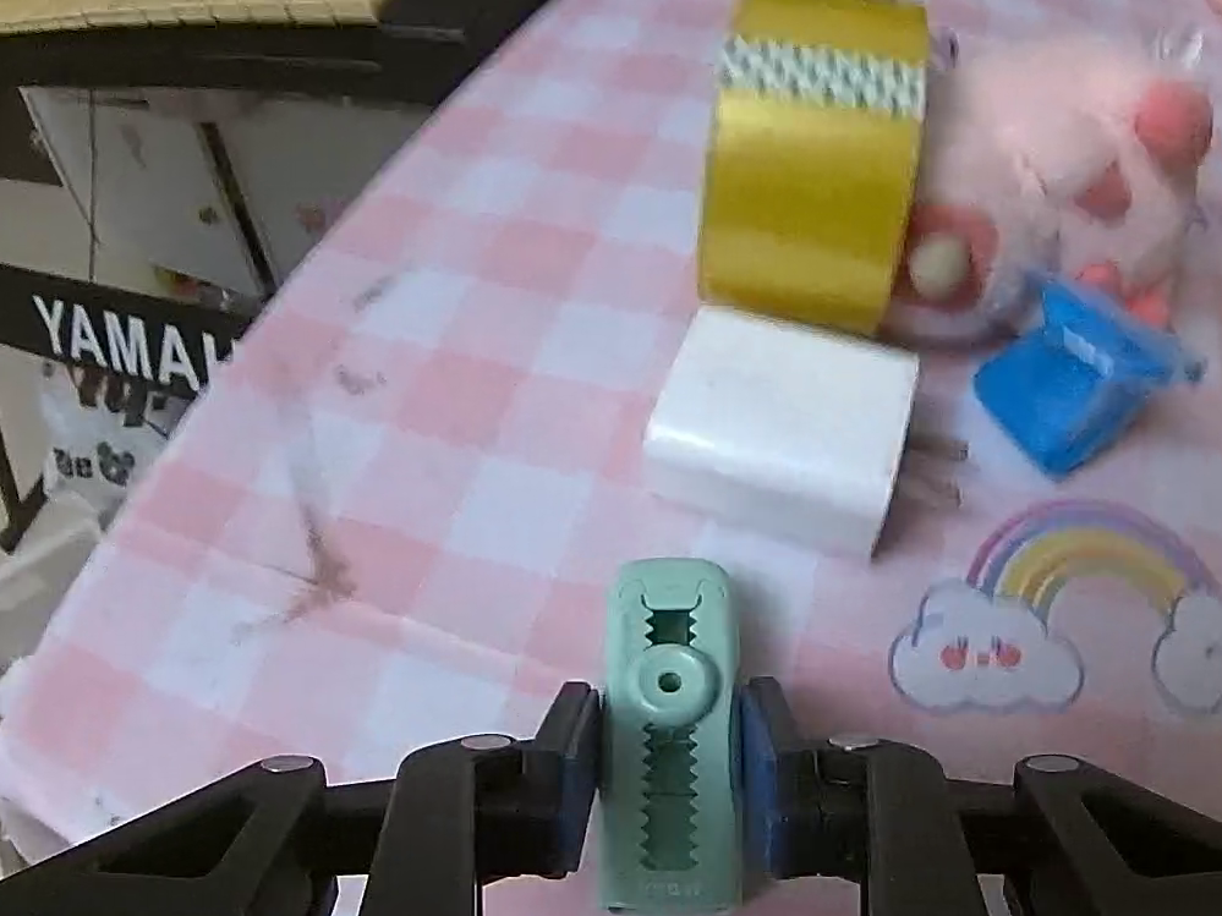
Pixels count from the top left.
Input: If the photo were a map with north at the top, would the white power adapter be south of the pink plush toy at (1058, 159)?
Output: yes
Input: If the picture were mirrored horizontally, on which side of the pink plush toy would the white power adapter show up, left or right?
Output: right
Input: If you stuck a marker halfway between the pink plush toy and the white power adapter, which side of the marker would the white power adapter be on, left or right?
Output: left
